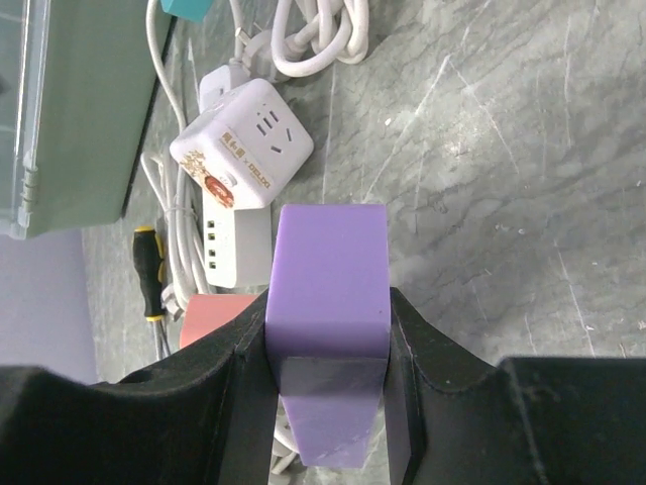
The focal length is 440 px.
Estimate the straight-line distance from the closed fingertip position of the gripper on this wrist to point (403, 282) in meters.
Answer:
0.095

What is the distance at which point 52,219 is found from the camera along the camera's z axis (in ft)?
1.737

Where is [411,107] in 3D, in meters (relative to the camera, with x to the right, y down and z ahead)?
(0.046, -0.070, 0.225)

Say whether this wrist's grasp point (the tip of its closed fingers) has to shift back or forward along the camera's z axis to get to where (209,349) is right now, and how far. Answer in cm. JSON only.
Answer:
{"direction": "back", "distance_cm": 5.8}

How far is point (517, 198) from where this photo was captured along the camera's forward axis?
0.602ft

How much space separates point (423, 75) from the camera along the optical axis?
21.8cm

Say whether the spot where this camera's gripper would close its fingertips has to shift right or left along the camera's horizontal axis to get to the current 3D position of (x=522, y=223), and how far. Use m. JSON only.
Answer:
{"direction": "right", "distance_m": 0.081}

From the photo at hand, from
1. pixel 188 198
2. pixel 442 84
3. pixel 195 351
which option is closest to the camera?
pixel 195 351

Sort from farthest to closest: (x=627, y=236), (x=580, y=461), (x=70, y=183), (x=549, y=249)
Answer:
1. (x=70, y=183)
2. (x=549, y=249)
3. (x=627, y=236)
4. (x=580, y=461)

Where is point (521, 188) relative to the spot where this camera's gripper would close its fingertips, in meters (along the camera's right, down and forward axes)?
(0.080, -0.041, 0.032)

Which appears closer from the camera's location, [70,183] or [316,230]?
[316,230]

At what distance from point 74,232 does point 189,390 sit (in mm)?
848

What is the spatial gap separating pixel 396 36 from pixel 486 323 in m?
0.155

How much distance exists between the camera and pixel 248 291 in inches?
13.90

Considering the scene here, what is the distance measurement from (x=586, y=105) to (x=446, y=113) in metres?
0.064

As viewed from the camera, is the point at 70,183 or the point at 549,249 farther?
the point at 70,183

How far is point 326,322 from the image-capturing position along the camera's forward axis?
0.107 meters

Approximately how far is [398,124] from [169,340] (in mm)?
382

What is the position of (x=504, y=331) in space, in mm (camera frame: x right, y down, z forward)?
(81, 40, 191)

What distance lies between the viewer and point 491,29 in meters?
0.189

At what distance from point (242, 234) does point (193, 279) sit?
89 mm

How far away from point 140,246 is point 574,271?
430mm

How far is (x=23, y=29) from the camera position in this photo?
1.253 ft

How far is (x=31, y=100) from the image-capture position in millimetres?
423

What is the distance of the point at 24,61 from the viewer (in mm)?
399

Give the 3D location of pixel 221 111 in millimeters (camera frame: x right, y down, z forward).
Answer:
(-57, -73, 249)

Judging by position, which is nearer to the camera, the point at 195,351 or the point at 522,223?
the point at 195,351
